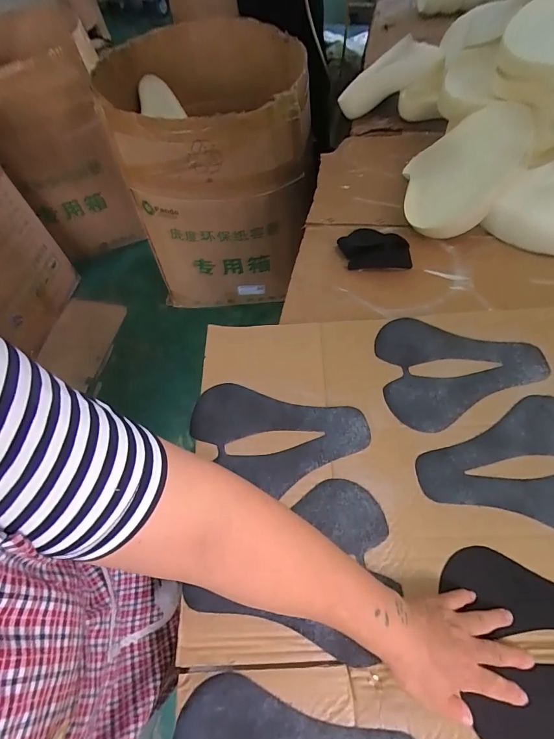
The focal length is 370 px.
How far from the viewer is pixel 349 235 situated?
78.5 cm

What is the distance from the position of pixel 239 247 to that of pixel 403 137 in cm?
57.7

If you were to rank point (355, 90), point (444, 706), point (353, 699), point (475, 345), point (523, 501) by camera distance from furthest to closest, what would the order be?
1. point (355, 90)
2. point (475, 345)
3. point (523, 501)
4. point (353, 699)
5. point (444, 706)

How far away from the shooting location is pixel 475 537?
1.508 feet

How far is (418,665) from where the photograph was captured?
1.095 feet

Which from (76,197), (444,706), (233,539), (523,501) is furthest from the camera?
(76,197)

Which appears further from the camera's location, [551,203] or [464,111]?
[464,111]

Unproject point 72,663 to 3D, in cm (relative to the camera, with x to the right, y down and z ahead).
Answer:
(-12.8, 18.4, 23.4)

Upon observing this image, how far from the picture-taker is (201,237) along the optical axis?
4.110 feet

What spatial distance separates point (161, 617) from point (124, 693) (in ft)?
0.271

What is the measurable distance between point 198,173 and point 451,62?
674 mm

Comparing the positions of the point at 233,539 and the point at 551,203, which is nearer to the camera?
the point at 233,539

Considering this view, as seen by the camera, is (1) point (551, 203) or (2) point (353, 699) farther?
(1) point (551, 203)

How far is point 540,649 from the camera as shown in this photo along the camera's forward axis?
39.6cm

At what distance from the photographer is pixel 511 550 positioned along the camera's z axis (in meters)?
0.448

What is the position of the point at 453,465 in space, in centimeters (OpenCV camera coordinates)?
(23.8, 12.9, 50.5)

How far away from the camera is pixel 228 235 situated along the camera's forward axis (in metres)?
1.232

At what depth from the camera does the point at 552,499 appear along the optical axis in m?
0.469

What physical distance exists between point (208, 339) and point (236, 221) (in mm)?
722

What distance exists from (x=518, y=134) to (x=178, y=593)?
0.953m

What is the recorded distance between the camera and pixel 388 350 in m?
0.588

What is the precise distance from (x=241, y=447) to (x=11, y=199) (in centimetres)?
141.0

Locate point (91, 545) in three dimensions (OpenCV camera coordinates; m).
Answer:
(-0.104, 0.098, 0.209)
